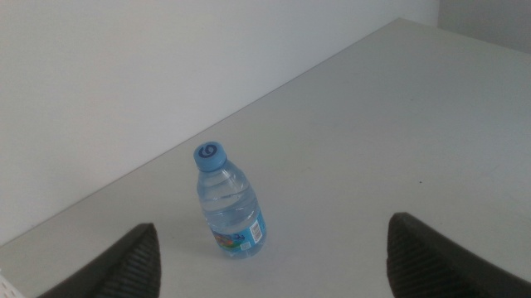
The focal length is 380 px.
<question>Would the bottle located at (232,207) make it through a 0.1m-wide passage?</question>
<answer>yes</answer>
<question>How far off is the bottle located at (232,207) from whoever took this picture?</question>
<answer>41.6cm</answer>
